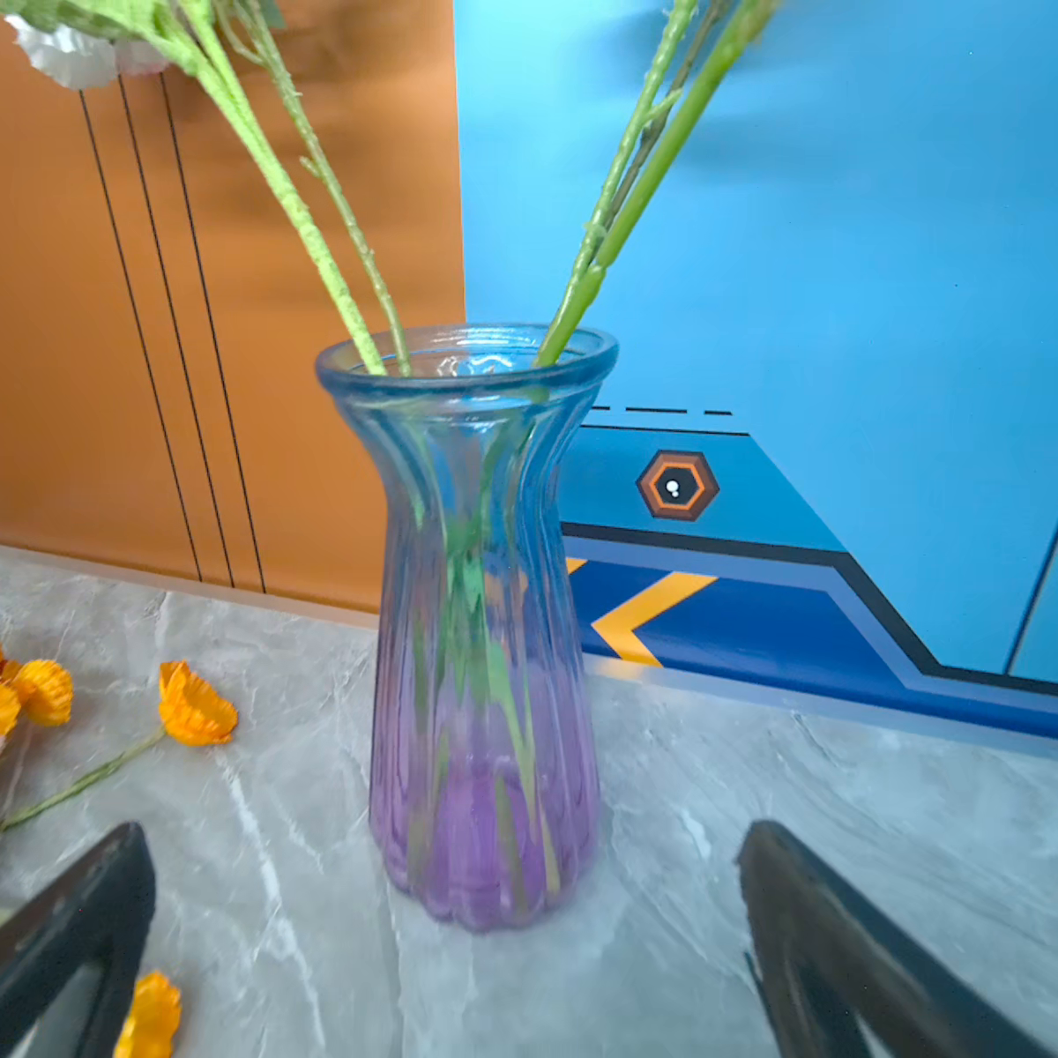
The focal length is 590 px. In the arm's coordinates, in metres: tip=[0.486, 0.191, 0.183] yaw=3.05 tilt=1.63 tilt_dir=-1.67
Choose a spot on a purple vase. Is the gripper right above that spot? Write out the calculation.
Purple vase: at (486, 791)
Where the gripper would land: below the picture
Error right in the picture ≈ 0.012 m
Error up in the picture ≈ 0.111 m
Picture right, in the arm's axes = (cos(yaw), sin(yaw)) = (cos(3.05), sin(3.05)) = (-0.996, 0.091)
Picture up, in the arm's axes = (-sin(yaw), cos(yaw)) = (-0.091, -0.996)
Move = error right * picture right + error up * picture up = 0.012 * (-0.996, 0.091) + 0.111 * (-0.091, -0.996) = (-0.022, -0.109) m
Target = tip + move = (0.486, 0.191) + (-0.022, -0.109) = (0.464, 0.082) m
Distance to move = sqrt((-0.022)^2 + (-0.109)^2) = 0.111 m
Lined up (within 0.02 m)? 0.111 >= 0.02, so no
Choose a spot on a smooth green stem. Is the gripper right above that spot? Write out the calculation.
Smooth green stem: at (92, 777)
Where the gripper would land: below the picture
Error right in the picture ≈ -0.206 m
Error up in the picture ≈ 0.186 m
Picture right, in the arm's axes = (cos(yaw), sin(yaw)) = (cos(3.05), sin(3.05)) = (-0.996, 0.091)
Picture up, in the arm's axes = (-sin(yaw), cos(yaw)) = (-0.091, -0.996)
Move = error right * picture right + error up * picture up = -0.206 * (-0.996, 0.091) + 0.186 * (-0.091, -0.996) = (0.188, -0.204) m
Target = tip + move = (0.486, 0.191) + (0.188, -0.204) = (0.674, -0.013) m
Distance to move = sqrt(0.188^2 + (-0.204)^2) = 0.277 m
Lined up (within 0.02 m)? 0.277 >= 0.02, so no
